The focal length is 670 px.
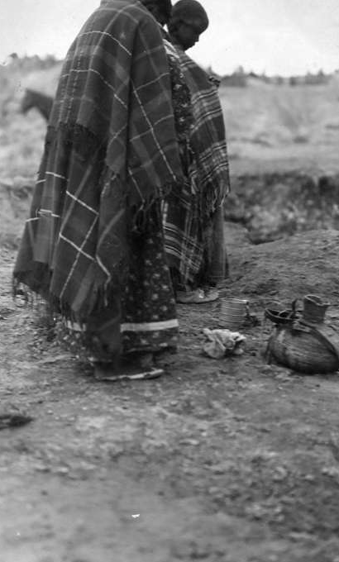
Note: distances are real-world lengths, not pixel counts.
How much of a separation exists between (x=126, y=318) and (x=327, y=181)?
214 inches

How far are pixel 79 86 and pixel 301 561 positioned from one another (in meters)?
2.10

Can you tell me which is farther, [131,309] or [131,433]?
[131,309]

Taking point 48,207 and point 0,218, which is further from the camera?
point 0,218

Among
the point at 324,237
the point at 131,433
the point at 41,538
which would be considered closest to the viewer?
the point at 41,538

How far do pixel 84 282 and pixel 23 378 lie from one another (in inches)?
26.0

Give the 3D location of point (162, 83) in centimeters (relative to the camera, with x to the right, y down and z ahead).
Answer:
(-3, -87, 297)

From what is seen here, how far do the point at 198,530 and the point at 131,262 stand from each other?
4.41ft

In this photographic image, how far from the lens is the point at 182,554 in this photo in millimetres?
2045

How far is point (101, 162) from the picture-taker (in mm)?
2970

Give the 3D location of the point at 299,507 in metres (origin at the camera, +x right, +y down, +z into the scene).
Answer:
(0.45, 0.78, 2.28)

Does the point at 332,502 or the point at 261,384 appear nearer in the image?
the point at 332,502

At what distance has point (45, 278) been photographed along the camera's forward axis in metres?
3.29

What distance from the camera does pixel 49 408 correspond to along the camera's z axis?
2.90 meters

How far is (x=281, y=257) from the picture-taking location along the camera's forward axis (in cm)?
549

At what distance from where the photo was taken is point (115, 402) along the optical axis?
2923mm

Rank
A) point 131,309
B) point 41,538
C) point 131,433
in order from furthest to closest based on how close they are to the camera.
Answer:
point 131,309 → point 131,433 → point 41,538

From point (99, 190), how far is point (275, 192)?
5222 millimetres

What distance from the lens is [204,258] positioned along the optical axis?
4.68 meters

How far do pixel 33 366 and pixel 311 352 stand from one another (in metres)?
1.40

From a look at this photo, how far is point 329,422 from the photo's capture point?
2.72 metres

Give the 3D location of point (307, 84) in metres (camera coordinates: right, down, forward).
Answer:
(1.99, -2.83, 9.65)

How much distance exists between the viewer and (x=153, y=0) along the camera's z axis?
123 inches
